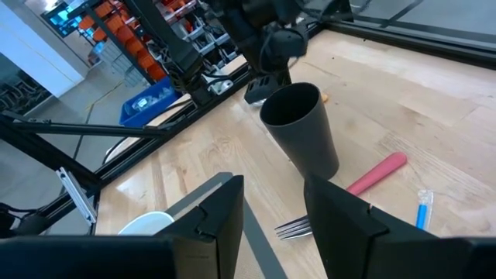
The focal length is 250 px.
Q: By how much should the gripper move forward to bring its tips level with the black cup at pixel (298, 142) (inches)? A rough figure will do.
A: 7 inches
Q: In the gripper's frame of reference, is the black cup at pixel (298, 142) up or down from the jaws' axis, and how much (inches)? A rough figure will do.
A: 2 inches down
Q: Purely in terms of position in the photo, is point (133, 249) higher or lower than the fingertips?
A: Lower
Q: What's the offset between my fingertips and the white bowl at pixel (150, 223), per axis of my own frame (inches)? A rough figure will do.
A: 6 inches to the left, 8 inches down, 8 inches forward
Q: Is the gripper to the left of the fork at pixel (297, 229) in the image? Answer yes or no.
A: Yes
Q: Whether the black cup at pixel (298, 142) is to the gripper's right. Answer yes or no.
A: Yes
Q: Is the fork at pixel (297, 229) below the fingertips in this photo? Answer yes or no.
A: Yes
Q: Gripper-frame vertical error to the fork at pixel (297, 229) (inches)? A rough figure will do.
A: 7 inches down
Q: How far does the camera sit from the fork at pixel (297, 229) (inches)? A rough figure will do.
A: 13 inches
